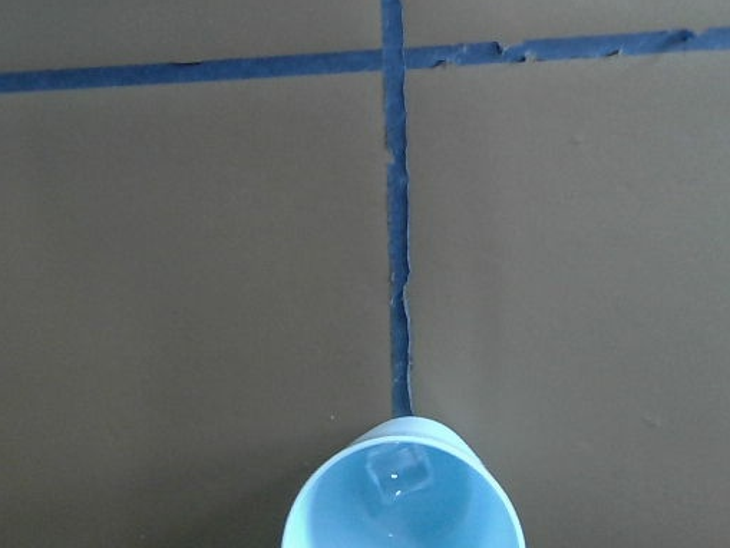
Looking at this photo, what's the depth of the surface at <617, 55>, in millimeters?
284
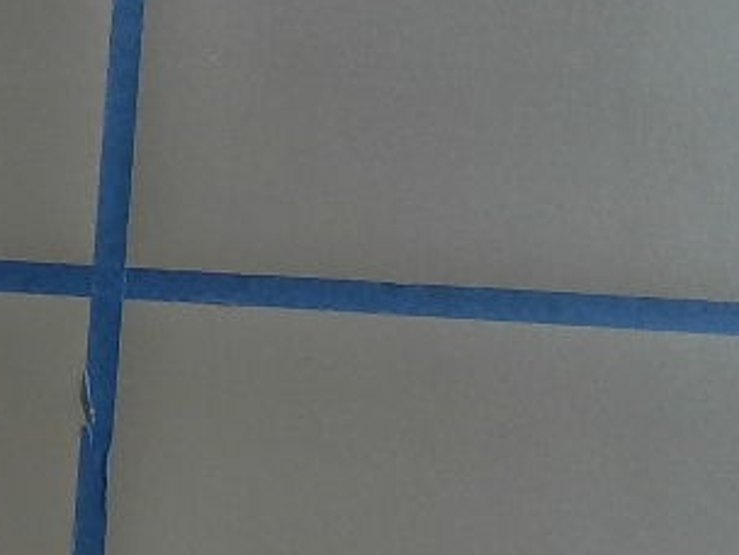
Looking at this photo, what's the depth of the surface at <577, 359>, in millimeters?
356
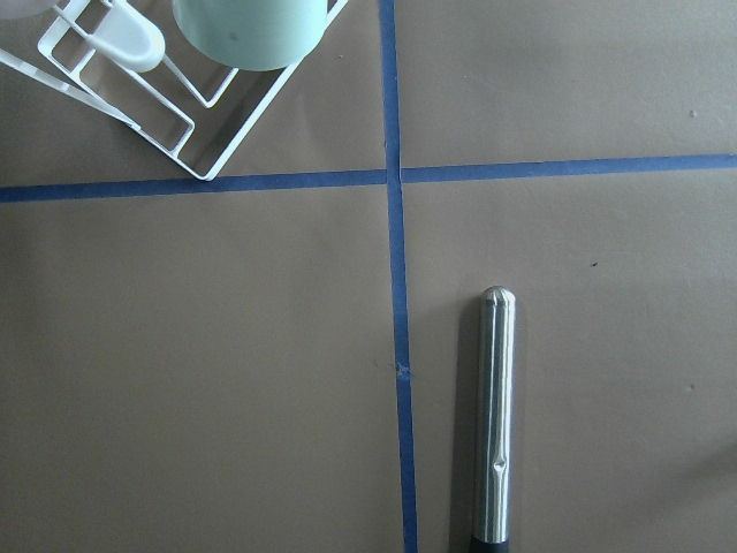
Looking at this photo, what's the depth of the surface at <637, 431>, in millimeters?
381
